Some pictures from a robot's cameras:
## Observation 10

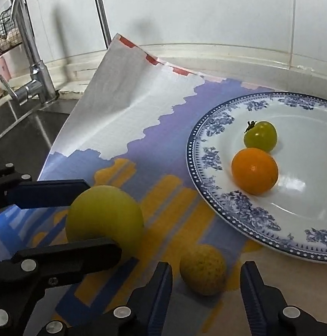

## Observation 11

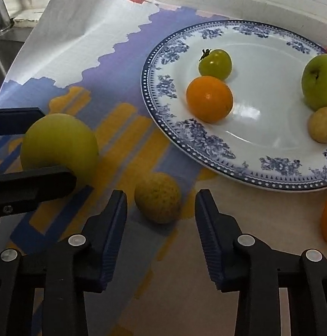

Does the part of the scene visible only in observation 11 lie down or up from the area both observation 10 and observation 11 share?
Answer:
down
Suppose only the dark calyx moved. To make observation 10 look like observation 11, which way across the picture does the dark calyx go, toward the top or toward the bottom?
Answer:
toward the top
